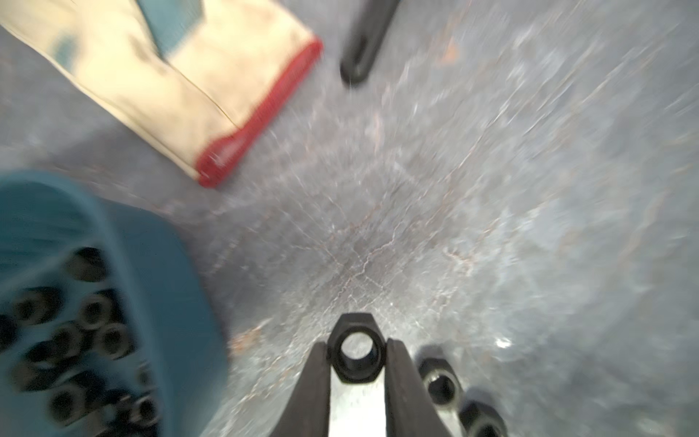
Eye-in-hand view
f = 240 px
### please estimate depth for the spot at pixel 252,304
~6.6 inches

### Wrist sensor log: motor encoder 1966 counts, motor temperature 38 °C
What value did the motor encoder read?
1966 counts

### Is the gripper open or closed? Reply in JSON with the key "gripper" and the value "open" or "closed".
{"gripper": "closed"}

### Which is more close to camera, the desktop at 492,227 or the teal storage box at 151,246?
The teal storage box

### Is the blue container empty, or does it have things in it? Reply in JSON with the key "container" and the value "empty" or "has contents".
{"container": "has contents"}

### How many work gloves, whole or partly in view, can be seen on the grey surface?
One

